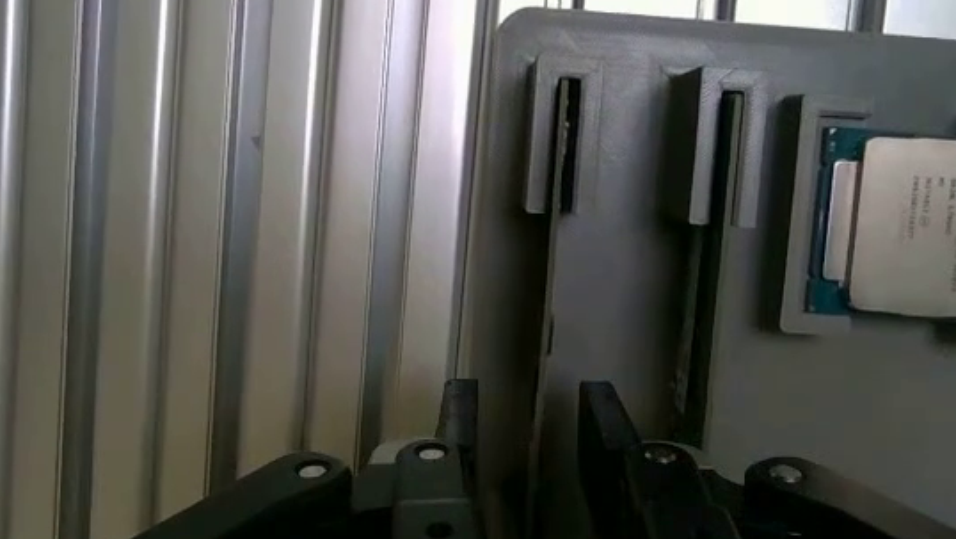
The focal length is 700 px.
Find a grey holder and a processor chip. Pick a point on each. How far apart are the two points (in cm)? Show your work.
Grey holder: pixel (617, 70), depth ≈ 17.4 cm
Processor chip: pixel (928, 226), depth ≈ 16.3 cm
Difference across the image ≈ 8.1 cm
Depth difference = 17.4 − 16.3 = 1.1 cm
Distance = √(difference across the image² + depth difference²) = √(8.1² + 1.1²) = 8.2 cm
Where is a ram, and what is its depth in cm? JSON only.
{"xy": [564, 148], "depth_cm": 15.6}
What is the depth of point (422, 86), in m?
0.181
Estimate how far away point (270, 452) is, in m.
0.185
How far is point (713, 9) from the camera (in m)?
0.182
